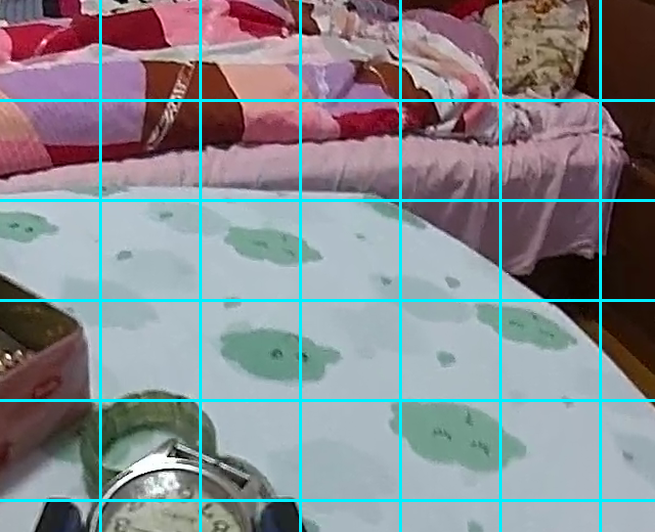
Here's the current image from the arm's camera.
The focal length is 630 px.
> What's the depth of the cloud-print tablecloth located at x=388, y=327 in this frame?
0.38m
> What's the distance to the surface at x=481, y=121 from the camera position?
1.35m
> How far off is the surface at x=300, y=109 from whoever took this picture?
1.17m
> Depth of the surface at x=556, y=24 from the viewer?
1.65m
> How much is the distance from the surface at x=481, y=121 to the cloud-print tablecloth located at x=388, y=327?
1.08m
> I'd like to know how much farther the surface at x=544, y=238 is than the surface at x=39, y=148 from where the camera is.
0.56m
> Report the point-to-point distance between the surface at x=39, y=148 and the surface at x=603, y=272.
1.41m
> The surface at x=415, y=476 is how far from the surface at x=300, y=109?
0.98m
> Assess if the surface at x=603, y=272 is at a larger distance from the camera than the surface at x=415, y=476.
Yes
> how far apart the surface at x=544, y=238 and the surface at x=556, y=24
0.67m
